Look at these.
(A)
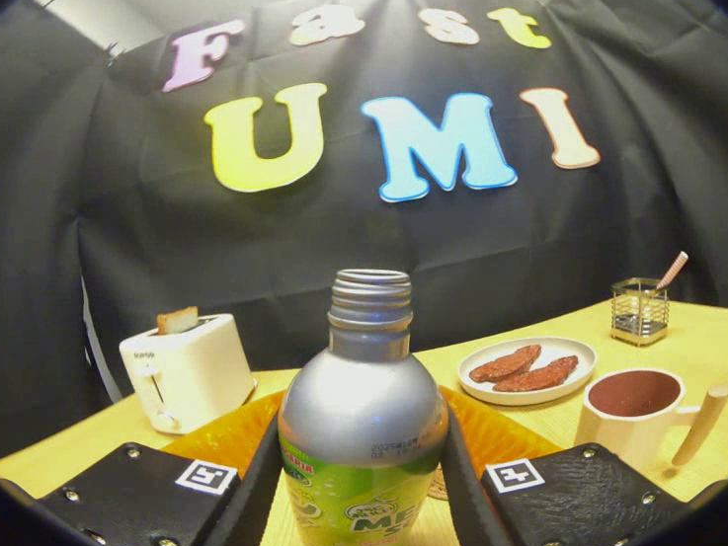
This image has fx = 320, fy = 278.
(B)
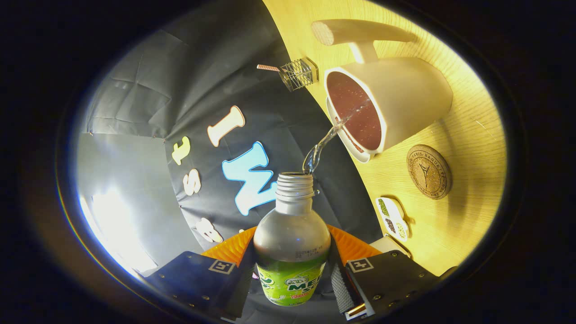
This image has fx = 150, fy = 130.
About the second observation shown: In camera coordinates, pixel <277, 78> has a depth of 688 millimetres.
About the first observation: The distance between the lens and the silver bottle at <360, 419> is 92 millimetres.
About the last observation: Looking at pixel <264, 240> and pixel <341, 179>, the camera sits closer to pixel <264, 240>.
